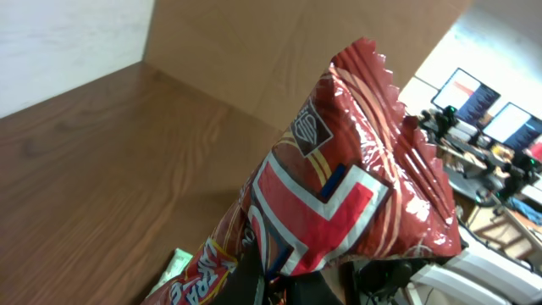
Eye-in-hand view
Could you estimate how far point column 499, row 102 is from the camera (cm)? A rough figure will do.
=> I'd estimate 262 cm.
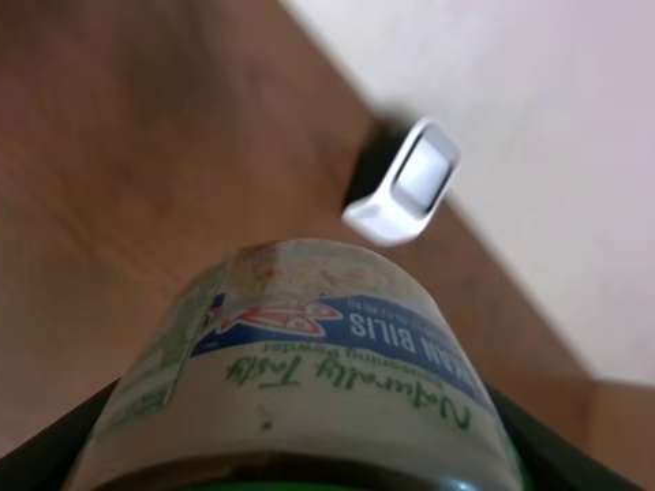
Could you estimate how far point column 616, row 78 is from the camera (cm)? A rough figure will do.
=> I'd estimate 44 cm.
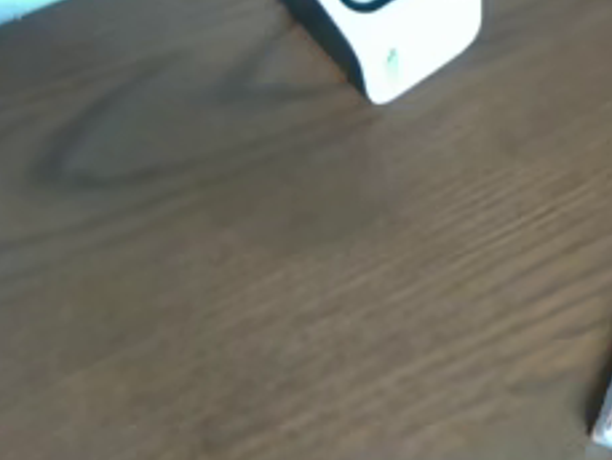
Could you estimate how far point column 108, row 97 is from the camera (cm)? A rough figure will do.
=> I'd estimate 55 cm.
